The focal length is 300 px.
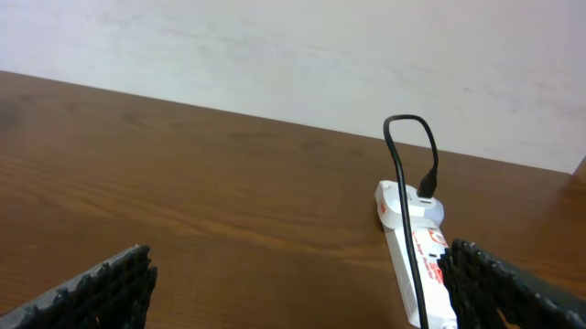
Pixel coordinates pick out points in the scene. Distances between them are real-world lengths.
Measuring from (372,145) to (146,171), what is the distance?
39.5 cm

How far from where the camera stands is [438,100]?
57.3cm

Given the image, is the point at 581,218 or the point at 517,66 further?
the point at 517,66

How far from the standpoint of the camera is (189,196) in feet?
1.219

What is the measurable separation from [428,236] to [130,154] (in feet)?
1.348

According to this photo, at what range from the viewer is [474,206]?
444 mm

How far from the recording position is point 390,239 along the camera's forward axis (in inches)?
13.55

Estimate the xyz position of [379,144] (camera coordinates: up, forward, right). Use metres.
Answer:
(0.036, 0.581, 0.174)

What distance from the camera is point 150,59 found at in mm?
583

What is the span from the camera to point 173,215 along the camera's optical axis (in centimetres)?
33.9

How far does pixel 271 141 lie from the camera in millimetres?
530

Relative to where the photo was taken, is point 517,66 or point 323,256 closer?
point 323,256

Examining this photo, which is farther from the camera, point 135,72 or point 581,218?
point 135,72

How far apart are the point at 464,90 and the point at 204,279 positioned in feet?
1.819

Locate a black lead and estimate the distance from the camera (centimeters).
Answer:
(407, 155), 55.1 centimeters

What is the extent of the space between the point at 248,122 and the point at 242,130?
0.037m

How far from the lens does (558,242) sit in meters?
0.396

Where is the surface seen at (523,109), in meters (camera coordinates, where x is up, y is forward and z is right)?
(0.103, 0.562, 0.445)
